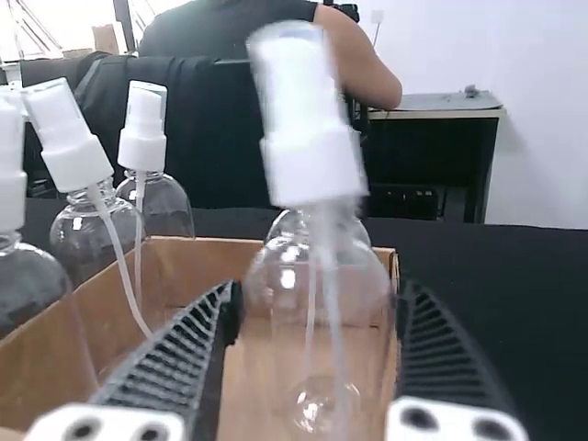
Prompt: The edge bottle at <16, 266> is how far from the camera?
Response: About 13.9 centimeters from the camera.

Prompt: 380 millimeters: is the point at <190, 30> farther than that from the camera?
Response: Yep.

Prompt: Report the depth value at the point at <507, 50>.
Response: Its depth is about 144.3 centimeters.

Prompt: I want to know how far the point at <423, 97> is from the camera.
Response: About 161.0 centimeters.

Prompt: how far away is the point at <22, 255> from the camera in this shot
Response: The point at <22, 255> sits about 14.1 centimeters away.

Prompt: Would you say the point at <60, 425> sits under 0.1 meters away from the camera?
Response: Yep.

